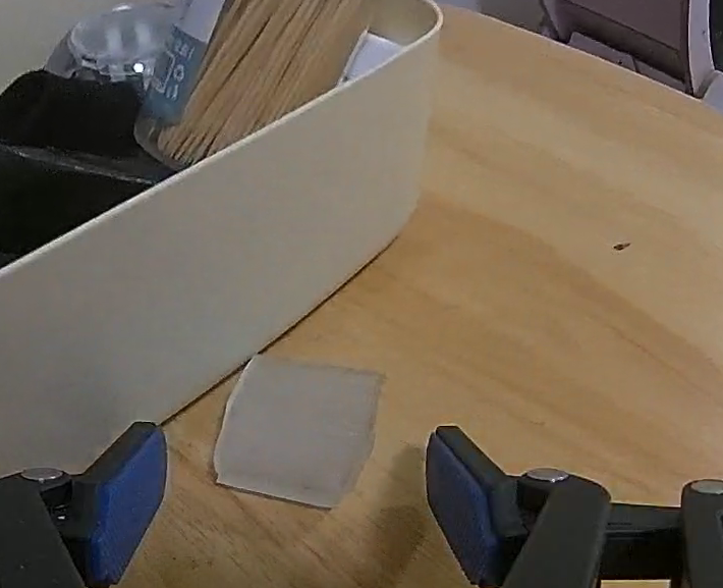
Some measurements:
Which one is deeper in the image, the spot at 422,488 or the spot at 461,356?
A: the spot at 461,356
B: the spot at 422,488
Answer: A: the spot at 461,356
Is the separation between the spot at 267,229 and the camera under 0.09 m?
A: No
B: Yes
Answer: A: No
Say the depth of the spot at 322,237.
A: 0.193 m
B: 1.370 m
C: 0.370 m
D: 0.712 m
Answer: A: 0.193 m
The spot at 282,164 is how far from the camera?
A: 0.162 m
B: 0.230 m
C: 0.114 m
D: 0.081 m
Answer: A: 0.162 m
